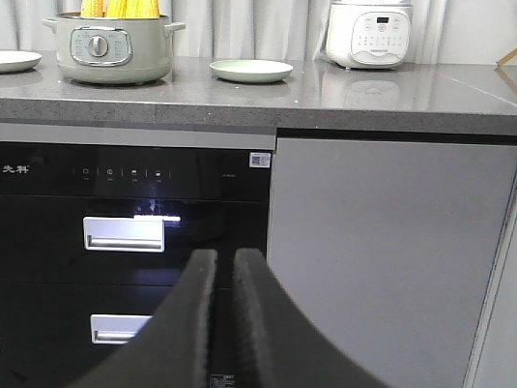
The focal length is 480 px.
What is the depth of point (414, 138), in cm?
90.3
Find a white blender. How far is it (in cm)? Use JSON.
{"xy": [368, 32], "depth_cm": 123.2}
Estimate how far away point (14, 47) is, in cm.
150.0
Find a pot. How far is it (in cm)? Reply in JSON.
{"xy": [100, 49], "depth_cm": 93.0}
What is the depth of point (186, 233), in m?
0.987
